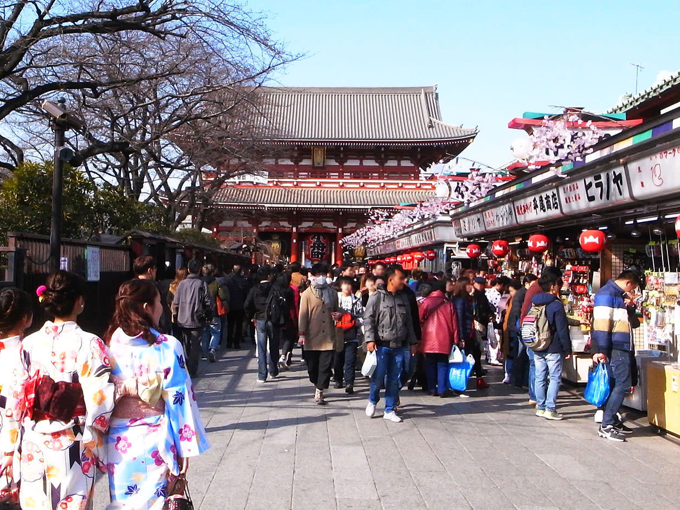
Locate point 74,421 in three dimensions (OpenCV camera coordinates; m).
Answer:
(-1.09, 0.68, 3.23)

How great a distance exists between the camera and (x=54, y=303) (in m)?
3.38

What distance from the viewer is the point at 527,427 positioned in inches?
325

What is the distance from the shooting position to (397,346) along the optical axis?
26.7 ft

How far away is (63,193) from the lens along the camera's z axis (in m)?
12.7

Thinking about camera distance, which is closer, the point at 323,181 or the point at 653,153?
the point at 653,153

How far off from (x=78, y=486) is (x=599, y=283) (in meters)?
9.42

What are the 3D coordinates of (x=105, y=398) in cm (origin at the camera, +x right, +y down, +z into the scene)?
(-97, 59, 325)

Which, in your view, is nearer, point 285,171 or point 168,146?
point 168,146

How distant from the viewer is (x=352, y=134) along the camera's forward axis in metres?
37.8

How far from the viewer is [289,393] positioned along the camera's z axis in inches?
397

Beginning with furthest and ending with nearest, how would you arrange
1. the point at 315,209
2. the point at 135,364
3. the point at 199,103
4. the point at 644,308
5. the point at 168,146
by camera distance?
the point at 315,209
the point at 168,146
the point at 199,103
the point at 644,308
the point at 135,364

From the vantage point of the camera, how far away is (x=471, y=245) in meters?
17.9

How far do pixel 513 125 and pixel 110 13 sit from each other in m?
6.36

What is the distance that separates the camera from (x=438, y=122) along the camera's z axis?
126 feet

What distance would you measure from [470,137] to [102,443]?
3434 centimetres

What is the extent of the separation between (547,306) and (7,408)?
20.4 feet

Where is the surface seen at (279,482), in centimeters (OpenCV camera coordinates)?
(-43, 163, 577)

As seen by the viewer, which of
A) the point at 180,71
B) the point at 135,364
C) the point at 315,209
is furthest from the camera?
the point at 315,209

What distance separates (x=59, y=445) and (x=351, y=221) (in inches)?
1331

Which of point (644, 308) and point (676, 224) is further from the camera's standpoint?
point (644, 308)

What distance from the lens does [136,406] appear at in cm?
336

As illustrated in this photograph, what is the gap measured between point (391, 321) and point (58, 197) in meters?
3.98
